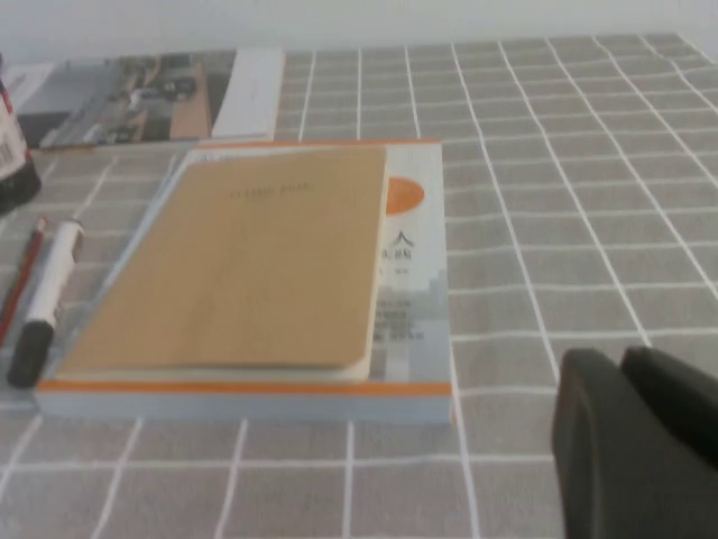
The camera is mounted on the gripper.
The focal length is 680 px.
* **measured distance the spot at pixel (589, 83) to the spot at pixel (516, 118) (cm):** 10
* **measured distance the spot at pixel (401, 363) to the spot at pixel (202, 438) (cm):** 9
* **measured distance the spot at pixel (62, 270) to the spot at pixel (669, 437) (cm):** 38
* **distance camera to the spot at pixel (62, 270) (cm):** 40
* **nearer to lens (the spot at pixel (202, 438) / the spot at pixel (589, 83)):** spot at pixel (202, 438)
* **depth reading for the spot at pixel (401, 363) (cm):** 31
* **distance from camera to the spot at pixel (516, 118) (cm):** 56
